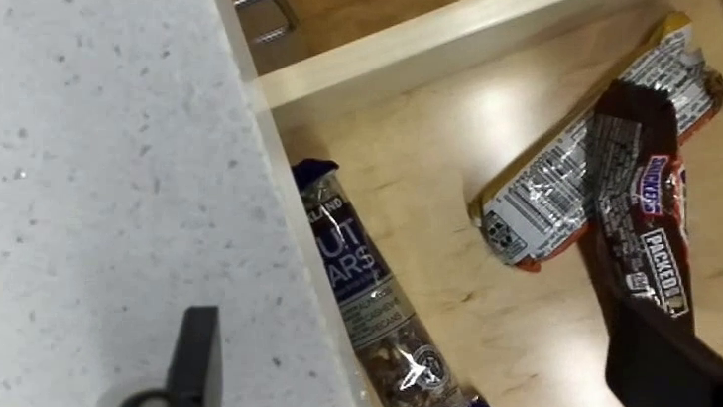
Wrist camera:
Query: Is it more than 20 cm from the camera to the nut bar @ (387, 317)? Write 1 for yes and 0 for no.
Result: 1
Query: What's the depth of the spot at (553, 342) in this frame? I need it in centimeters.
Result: Roughly 35.3 cm.
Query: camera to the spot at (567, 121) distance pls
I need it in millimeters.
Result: Close to 338 mm.
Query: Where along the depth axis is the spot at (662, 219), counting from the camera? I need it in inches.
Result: I'd say 12.4 in.
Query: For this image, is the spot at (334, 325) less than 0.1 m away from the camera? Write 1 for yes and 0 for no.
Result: 0
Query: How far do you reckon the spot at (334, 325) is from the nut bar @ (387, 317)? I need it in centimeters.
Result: They're about 12.5 cm apart.
